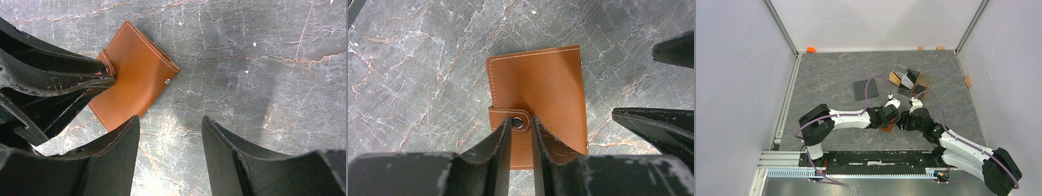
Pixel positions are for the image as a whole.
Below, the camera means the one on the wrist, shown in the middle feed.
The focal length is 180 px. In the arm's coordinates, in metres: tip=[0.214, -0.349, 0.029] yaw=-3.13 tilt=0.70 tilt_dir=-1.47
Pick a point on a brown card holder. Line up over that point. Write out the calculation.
Brown card holder: pixel (543, 81)
Spot straight below the gripper: (521, 120)
Error right in the picture ≈ 0.019 m
Error up in the picture ≈ 0.032 m
Picture right, in the arm's axes = (cos(yaw), sin(yaw)) = (cos(-3.13), sin(-3.13)) = (-1.000, -0.012)
Picture up, in the arm's axes = (-sin(yaw), cos(yaw)) = (0.012, -1.000)
Move = error right × picture right + error up × picture up = 0.019 × (-1.000, -0.012) + 0.032 × (0.012, -1.000) = (-0.019, -0.032) m
Goal = tip + move = (0.214, -0.349) + (-0.019, -0.032) = (0.195, -0.381) m
Distance to move = √((-0.019)² + (-0.032)²) = 0.037 m
Lined up already (within 0.02 m)? 0.037 ≥ 0.02, so no
